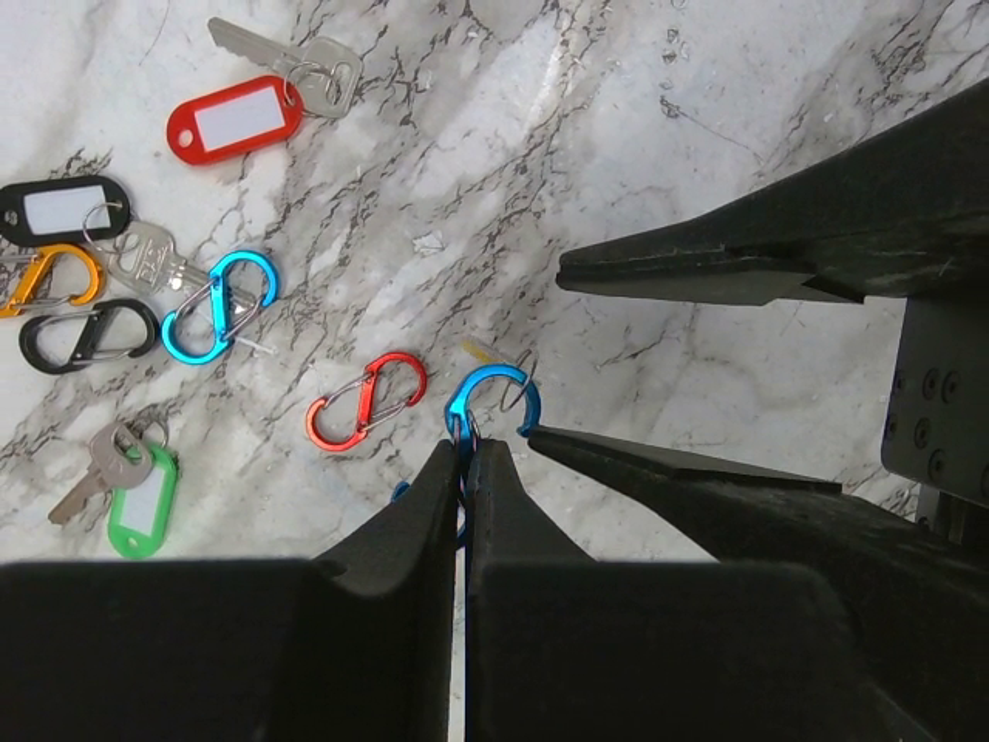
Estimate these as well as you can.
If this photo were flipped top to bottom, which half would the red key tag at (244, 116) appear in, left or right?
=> Left.
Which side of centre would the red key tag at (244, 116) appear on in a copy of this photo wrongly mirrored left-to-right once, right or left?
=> Right.
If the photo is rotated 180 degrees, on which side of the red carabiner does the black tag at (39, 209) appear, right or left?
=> Right.
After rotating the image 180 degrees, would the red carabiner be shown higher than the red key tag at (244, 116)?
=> Yes.
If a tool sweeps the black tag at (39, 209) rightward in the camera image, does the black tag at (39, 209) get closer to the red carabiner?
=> Yes.
